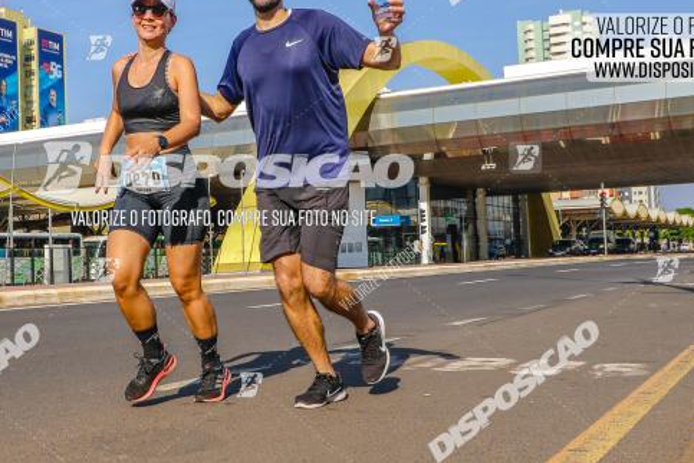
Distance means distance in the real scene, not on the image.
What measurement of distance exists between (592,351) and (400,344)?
1.52 metres

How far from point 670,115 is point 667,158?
527 inches

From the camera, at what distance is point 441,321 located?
10.5 metres

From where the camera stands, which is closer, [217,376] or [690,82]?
[217,376]

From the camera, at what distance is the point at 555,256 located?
70571 millimetres

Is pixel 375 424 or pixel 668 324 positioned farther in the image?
pixel 668 324

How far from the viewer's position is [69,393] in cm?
513

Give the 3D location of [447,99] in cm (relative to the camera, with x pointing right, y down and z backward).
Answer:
(455, -602, -4282)

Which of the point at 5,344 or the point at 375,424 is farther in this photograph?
the point at 5,344

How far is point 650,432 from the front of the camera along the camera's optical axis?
431cm

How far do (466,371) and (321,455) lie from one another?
2679mm

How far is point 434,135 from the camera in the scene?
43.3m

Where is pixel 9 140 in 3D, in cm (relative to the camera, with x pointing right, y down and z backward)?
(-2238, -604, -5921)

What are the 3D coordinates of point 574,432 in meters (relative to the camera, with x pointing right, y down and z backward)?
(0.99, 0.88, -4.26)

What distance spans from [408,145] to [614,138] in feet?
29.8

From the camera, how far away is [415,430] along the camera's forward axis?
4.14 metres

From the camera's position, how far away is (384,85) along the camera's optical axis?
44320 millimetres

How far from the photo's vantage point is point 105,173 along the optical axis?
4.84m

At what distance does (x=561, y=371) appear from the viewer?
6.22 meters

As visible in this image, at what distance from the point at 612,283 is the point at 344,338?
12.6 metres

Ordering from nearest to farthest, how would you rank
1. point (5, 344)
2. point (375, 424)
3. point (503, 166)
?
point (375, 424) → point (5, 344) → point (503, 166)

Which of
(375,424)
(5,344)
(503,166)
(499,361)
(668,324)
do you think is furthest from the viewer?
(503,166)

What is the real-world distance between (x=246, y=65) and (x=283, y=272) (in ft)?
3.59
